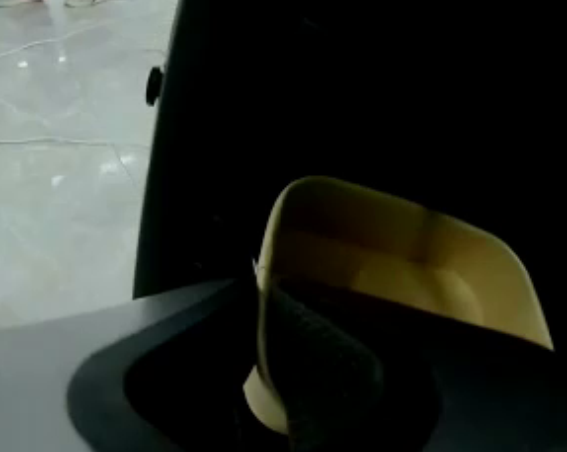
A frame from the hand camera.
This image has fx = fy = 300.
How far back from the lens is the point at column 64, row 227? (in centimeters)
57.5 cm
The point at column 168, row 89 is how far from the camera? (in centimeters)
11.8 cm
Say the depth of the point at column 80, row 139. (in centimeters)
70.4 cm
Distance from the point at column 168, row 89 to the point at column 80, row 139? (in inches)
31.4 in
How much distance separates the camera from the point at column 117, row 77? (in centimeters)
90.1 cm
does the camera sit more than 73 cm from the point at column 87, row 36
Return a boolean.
true
